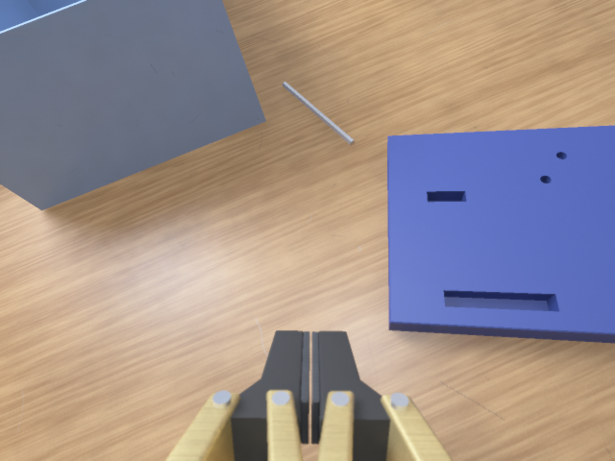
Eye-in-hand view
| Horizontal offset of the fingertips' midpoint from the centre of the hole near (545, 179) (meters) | 0.141 m |
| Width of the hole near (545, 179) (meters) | 0.005 m |
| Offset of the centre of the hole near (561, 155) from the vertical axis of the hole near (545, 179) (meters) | 0.018 m |
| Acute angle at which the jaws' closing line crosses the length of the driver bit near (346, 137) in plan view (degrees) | 54° |
